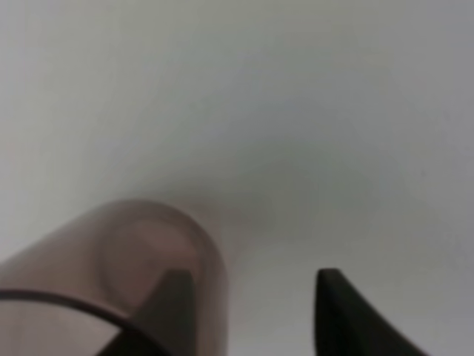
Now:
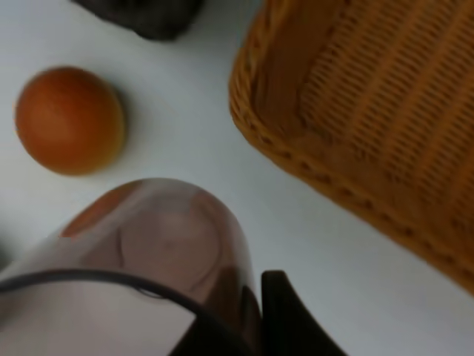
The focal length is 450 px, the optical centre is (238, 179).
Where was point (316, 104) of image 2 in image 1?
out of view
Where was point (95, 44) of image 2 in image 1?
out of view
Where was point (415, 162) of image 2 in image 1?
out of view
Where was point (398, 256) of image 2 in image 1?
out of view
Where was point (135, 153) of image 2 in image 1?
out of view
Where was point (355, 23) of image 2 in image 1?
out of view
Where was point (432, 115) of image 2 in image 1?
out of view
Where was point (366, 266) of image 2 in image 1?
out of view
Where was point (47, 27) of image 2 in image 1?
out of view
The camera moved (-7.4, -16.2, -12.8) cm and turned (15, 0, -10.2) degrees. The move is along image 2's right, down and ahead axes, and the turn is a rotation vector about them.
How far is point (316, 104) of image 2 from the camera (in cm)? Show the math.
Match in image 1: out of view, so can't triangulate
Depth by eye ≈ 28.7 cm
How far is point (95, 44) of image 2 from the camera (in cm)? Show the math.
Match in image 1: out of view, so can't triangulate
Depth by eye ≈ 32.5 cm
